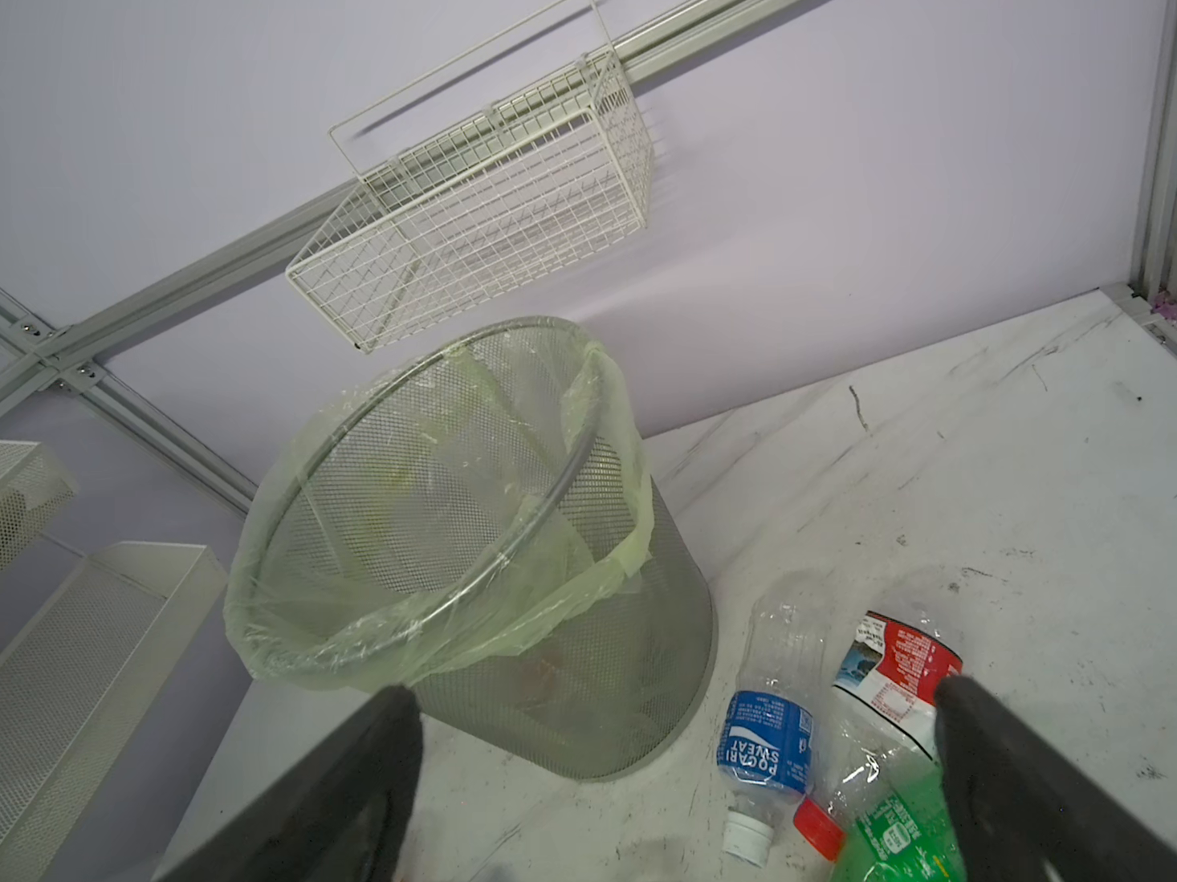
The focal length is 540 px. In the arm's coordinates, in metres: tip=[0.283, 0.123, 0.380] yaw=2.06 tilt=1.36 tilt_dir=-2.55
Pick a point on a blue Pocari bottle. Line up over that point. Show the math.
Blue Pocari bottle: at (767, 729)
Spot straight below the gripper: below the image
Offset right in the image ≈ -0.066 m
Offset up in the image ≈ 0.111 m
Image right, in the arm's axes = (cos(yaw), sin(yaw)) = (cos(2.06), sin(2.06)) = (-0.470, 0.883)
Image up, in the arm's axes = (-sin(yaw), cos(yaw)) = (-0.883, -0.470)
Move = offset right × image right + offset up × image up = -0.066 × (-0.470, 0.883) + 0.111 × (-0.883, -0.470) = (-0.067, -0.110) m
New position = tip + move = (0.283, 0.123) + (-0.067, -0.110) = (0.216, 0.013) m
Length of the move = √((-0.067)² + (-0.110)²) = 0.129 m
Lined up before the move (within 0.02 m)? 0.129 ≥ 0.02, so no
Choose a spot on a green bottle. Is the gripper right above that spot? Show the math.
Green bottle: at (901, 856)
Spot straight below the gripper: below the image
Offset right in the image ≈ 0.000 m
Offset up in the image ≈ 0.040 m
Image right, in the arm's axes = (cos(yaw), sin(yaw)) = (cos(2.06), sin(2.06)) = (-0.470, 0.883)
Image up, in the arm's axes = (-sin(yaw), cos(yaw)) = (-0.883, -0.470)
Move = offset right × image right + offset up × image up = 0.000 × (-0.470, 0.883) + 0.040 × (-0.883, -0.470) = (-0.035, -0.019) m
New position = tip + move = (0.283, 0.123) + (-0.035, -0.019) = (0.248, 0.104) m
Length of the move = √((-0.035)² + (-0.019)²) = 0.040 m
Lined up (within 0.02 m)? 0.040 ≥ 0.02, so no
